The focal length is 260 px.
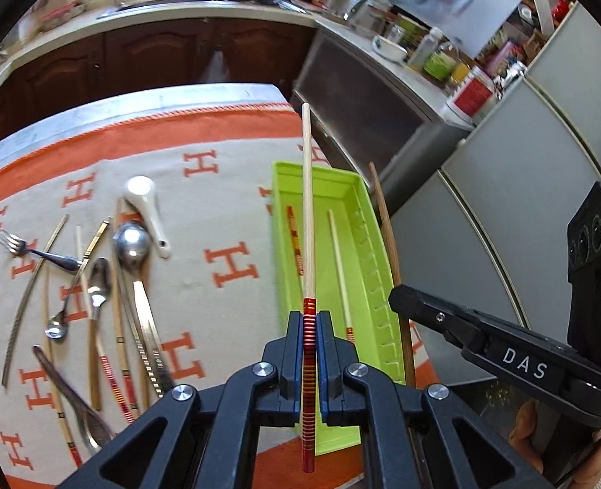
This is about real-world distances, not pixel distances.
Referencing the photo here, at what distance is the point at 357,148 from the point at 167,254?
25.93 inches

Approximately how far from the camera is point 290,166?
0.962ft

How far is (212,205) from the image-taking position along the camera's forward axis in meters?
0.285

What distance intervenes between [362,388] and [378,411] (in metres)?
0.012

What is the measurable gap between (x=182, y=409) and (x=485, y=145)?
613mm

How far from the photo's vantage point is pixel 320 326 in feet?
0.343

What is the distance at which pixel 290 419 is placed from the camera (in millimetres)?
64

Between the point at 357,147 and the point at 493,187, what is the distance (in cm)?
42.4

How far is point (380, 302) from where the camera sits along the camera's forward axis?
10.40 inches

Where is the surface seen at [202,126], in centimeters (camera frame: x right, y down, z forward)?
(-14.9, -18.0, 34.5)

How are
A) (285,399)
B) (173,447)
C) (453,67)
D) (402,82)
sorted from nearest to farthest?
(173,447)
(285,399)
(402,82)
(453,67)

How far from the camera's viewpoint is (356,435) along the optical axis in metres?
0.180

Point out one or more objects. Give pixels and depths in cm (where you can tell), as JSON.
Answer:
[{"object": "pale chopstick", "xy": [308, 205]}, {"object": "green tray", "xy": [373, 306], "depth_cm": 27.4}, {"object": "fork", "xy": [33, 251]}]

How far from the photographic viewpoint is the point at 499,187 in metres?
0.415

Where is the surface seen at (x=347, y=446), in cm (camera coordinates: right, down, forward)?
(3.7, 16.2, 15.8)

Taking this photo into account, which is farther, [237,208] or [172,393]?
[237,208]

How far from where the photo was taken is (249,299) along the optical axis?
0.246 m

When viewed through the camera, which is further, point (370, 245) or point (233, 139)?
point (233, 139)
